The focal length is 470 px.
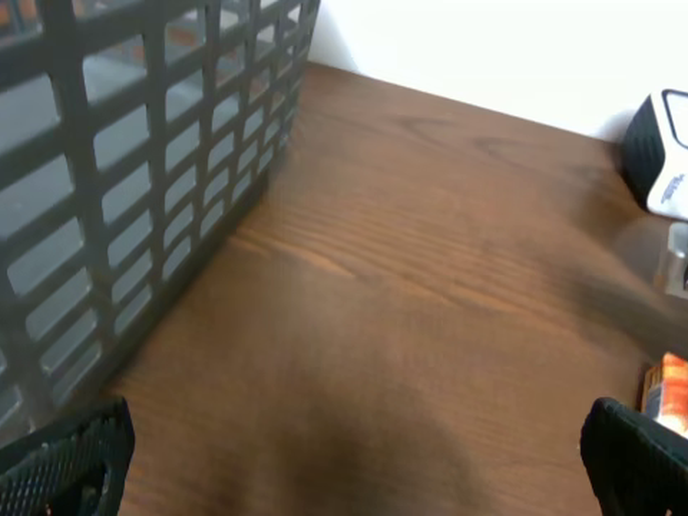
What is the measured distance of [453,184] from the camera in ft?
1.385

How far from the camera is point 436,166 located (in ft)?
1.444

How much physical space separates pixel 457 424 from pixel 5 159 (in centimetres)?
22.8

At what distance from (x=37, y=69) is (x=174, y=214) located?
105 mm

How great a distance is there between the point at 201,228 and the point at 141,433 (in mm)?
105

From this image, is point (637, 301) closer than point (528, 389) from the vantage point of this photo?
No

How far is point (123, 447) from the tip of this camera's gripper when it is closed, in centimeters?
4.7

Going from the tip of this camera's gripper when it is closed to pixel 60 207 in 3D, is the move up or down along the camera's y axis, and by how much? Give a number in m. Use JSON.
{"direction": "up", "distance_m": 0.048}

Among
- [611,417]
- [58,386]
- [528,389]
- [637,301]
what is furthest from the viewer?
[637,301]

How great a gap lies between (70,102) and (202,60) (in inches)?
2.66

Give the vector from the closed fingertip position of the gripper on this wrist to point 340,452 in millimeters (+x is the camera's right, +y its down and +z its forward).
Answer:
(-3, 62, 133)

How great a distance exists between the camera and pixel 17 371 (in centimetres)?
14.7

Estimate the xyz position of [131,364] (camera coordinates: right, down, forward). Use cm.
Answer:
(-11.0, 5.5, 24.3)

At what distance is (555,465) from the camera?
241 millimetres

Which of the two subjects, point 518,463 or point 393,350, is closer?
point 518,463

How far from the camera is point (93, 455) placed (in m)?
0.086

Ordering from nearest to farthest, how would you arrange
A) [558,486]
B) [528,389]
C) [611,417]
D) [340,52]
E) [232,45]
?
[611,417] → [232,45] → [558,486] → [528,389] → [340,52]

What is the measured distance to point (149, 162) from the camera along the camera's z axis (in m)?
0.168

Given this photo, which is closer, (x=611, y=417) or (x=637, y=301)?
(x=611, y=417)

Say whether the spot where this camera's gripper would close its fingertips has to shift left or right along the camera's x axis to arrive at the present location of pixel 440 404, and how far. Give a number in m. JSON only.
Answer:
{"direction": "right", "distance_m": 0.052}

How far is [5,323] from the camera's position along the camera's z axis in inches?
5.18

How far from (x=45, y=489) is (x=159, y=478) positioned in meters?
0.151

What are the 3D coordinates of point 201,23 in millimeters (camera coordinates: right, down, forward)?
(-51, -84, 168)

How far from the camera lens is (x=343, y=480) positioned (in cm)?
21.8

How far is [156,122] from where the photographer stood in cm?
16.3

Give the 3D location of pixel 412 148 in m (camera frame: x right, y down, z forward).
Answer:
(0.067, -0.108, 0.457)

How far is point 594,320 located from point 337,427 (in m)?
0.206
